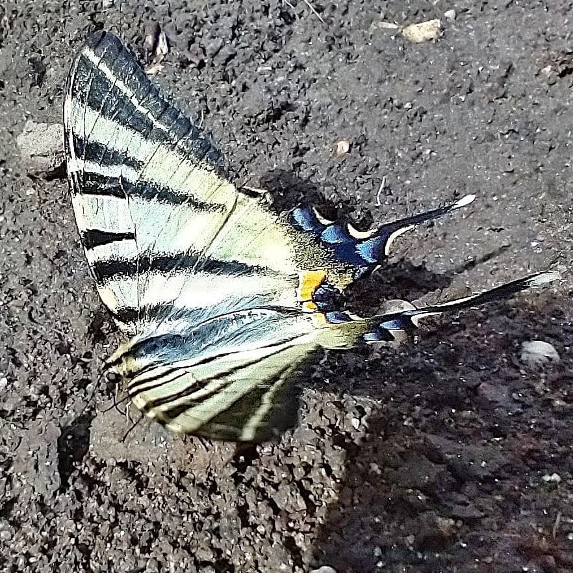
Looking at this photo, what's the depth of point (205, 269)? Roughly 13.5 cm.
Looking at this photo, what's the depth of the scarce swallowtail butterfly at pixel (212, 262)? Roughly 13.5 cm.
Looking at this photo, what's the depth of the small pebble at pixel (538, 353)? Roughly 13.3 cm.
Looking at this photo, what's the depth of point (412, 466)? Roughly 12.3 cm.
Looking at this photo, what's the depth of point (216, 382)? Roughly 11.5 cm.
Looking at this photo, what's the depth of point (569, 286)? Roughly 14.0 cm.
